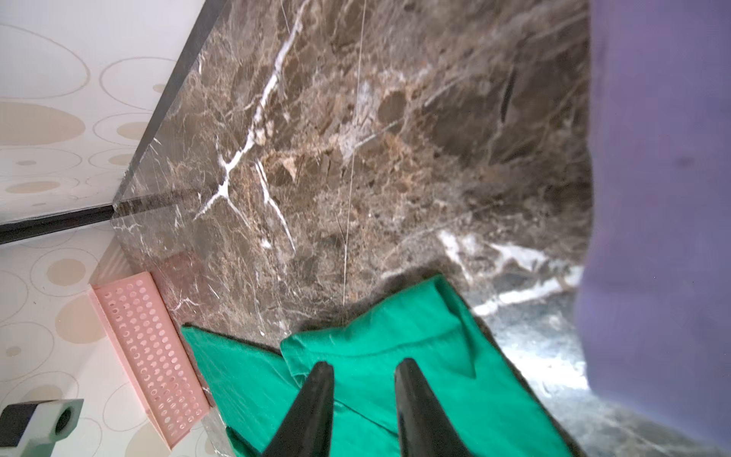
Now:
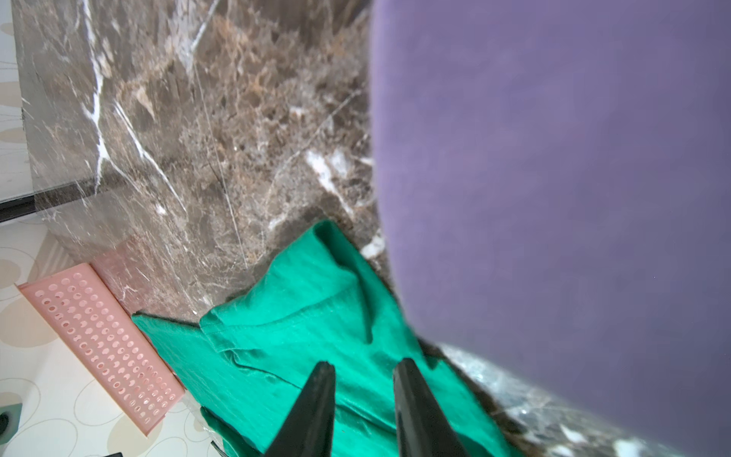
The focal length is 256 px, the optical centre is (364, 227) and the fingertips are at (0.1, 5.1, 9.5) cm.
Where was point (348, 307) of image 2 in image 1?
[450, 347]
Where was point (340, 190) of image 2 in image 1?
[464, 262]
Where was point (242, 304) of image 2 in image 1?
[341, 335]
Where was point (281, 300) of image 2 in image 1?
[382, 336]
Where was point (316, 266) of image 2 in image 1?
[428, 312]
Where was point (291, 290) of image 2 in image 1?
[394, 328]
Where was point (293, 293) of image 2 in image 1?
[395, 331]
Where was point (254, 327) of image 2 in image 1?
[342, 357]
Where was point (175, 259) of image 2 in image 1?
[261, 285]
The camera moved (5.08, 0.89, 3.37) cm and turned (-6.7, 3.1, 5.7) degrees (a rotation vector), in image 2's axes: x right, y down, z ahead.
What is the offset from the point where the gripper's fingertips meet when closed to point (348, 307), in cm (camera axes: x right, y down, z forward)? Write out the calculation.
In image 1: (450, 347)
Lens distortion: small
Corrected for the turn = (450, 347) rotated by (6.7, -3.1, -5.7) degrees = (441, 303)
Disparity in x = 441 − 348 = 93 px
Pixels from centre = 441 − 364 = 77 px
Depth = (focal length × move right − pixels from centre × move ahead) ÷ disparity = (256 × 5.08 − 77 × 3.37) ÷ 93 = (1300.48 − 259.49) ÷ 93 = 1040.99 ÷ 93 = 11.2 cm
Right of the camera ≈ -0.7 cm
Down from the camera ≈ 3.3 cm
From the fingertips = (right, down, depth) − fingertips = (-0.7, 3.3, 11.2) − (0.1, 5.1, 9.5) = (-0.8, -1.8, 1.7) cm
If I closed now, would that point be between the fingertips? no
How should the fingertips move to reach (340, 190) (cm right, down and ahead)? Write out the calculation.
In image 1: (464, 262)
Lens distortion: small
Corrected for the turn = (464, 262) rotated by (6.7, -3.1, -5.7) degrees = (449, 222)
Disparity in x = 449 − 340 = 109 px
Pixels from centre = 449 − 364 = 85 px
Depth = (focal length × move right − pixels from centre × move ahead) ÷ disparity = (256 × 5.08 − 85 × 3.37) ÷ 109 = (1300.48 − 286.45) ÷ 109 = 1014.03 ÷ 109 = 9.3 cm
Right of the camera = (x − centre x) × depth ÷ focal length = (340 − 364) × 9.3 ÷ 256 = -0.9 cm
Down from the camera = (y − centre y) × depth ÷ focal length = (190 − 227) × 9.3 ÷ 256 = -1.3 cm
From the fingertips = (right, down, depth) − fingertips = (-0.9, -1.3, 9.3) − (0.1, 5.1, 9.5) = (-1.0, -6.4, -0.2) cm
If I closed now, would that point be between the fingertips? no
